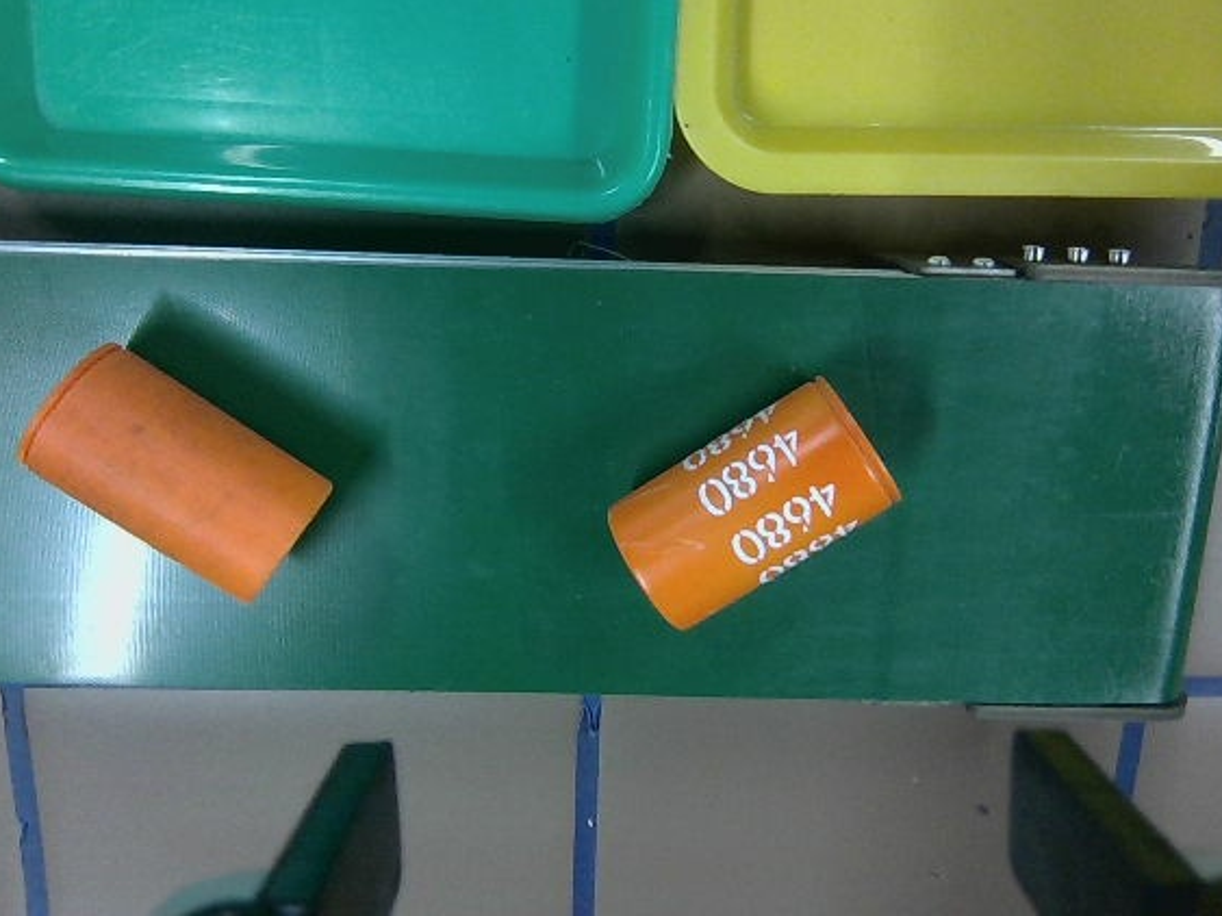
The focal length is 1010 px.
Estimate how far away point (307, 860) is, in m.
0.11
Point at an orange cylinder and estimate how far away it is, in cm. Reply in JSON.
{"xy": [120, 437], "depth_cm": 30.6}
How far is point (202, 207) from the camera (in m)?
0.37
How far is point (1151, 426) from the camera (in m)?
0.34
